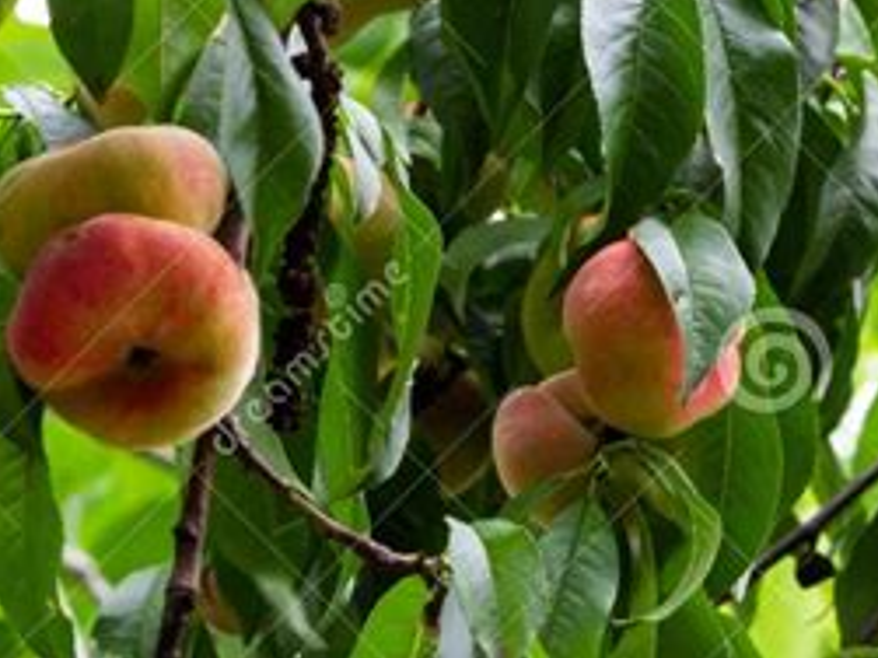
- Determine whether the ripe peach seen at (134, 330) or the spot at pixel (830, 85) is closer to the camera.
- I'd say the ripe peach seen at (134, 330).
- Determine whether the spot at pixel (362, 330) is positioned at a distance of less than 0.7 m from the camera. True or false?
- False
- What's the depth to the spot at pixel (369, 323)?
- I'd say 1.30 m.
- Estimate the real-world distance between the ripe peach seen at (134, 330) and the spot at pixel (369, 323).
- roughly 0.12 m
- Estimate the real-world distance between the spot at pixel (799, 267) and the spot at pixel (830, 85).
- They're about 0.06 m apart.
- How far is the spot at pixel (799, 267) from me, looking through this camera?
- Estimated at 1.37 m.
